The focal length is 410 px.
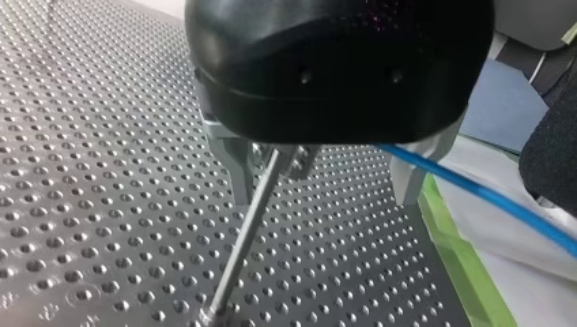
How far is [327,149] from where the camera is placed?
510mm

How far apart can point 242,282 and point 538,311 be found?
28.2cm

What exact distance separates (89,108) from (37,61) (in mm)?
100

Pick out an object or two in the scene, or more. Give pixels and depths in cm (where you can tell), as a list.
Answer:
- thin upright post [245,228]: 20.6 cm
- blue cable [490,198]

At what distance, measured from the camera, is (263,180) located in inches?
7.53

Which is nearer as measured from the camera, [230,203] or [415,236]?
[230,203]

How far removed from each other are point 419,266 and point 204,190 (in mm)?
197

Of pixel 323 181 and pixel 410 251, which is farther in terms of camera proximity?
pixel 323 181

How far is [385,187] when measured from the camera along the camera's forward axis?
1.569ft

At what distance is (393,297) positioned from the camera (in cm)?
31.5

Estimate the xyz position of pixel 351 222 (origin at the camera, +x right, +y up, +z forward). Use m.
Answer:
(0.054, -0.043, 0.383)

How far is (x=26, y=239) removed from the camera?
23.7 cm

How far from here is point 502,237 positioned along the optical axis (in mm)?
487

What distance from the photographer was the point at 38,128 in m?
0.33

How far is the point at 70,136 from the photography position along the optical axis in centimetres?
33.4

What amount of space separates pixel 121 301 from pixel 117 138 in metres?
0.18

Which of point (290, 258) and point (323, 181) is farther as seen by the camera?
point (323, 181)

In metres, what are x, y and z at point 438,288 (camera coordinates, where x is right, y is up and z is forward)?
(0.122, -0.094, 0.347)
